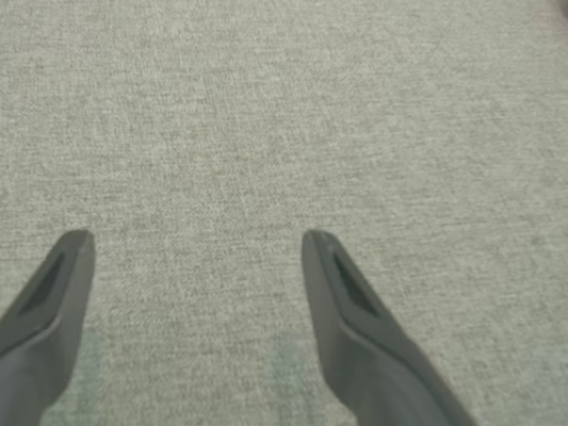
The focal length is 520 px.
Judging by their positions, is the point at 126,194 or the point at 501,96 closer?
the point at 126,194

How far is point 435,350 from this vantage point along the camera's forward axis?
0.443ft

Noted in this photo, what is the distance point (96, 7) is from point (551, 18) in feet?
0.633

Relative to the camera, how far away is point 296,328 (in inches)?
5.07

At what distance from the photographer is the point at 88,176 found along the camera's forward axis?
0.139 meters

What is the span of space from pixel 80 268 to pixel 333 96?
0.117 metres

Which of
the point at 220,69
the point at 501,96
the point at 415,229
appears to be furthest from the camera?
the point at 501,96

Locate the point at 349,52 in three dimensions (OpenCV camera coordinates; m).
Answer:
(0.023, -0.059, 0.200)

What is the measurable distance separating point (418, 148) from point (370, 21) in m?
0.069

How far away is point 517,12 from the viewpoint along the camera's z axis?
245 mm

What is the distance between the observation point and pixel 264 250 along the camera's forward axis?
0.139m

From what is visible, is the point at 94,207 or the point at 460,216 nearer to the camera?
the point at 94,207

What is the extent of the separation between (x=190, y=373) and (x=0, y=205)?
0.067m

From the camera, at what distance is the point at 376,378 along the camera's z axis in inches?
3.18

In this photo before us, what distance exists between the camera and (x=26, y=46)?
16.6 centimetres

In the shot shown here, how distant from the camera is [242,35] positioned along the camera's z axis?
7.62 inches

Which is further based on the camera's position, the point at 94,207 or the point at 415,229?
the point at 415,229

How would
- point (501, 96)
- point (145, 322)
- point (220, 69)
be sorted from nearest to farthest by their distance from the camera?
point (145, 322) → point (220, 69) → point (501, 96)

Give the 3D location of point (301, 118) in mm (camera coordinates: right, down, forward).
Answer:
(5, -30, 173)

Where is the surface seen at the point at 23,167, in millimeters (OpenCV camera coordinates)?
(-72, -13, 135)

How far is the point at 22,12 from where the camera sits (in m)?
0.177

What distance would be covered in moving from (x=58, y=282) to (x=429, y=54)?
17.1 centimetres
